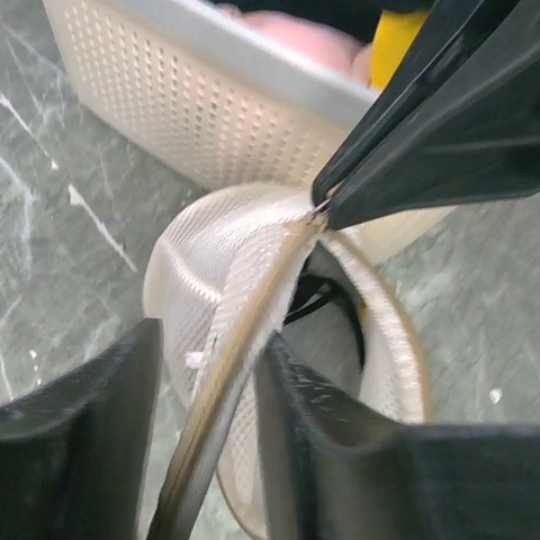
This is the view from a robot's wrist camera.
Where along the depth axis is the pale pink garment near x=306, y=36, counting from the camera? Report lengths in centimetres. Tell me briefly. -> Around 32.9 centimeters.
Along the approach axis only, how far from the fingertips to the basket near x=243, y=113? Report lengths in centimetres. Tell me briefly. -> Roughly 19.1 centimeters ahead of the tips.
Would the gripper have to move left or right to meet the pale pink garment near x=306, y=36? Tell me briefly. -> Right, that's it.
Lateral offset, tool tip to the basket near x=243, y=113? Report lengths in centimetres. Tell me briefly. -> About 1.5 centimeters to the right.
